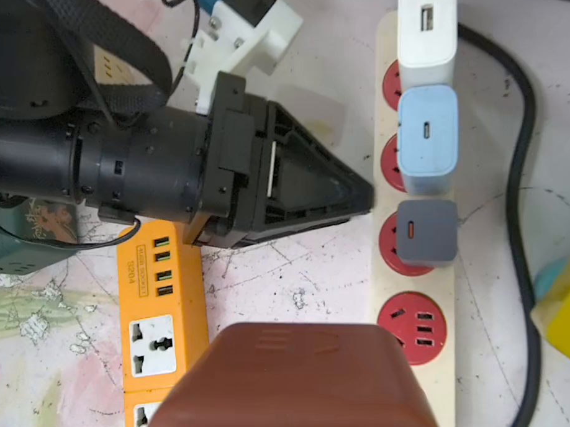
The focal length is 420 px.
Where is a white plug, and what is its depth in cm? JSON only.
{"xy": [428, 19], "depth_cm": 19.4}
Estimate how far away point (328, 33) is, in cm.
30.8
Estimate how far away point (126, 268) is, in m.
0.291
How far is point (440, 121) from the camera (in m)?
0.201
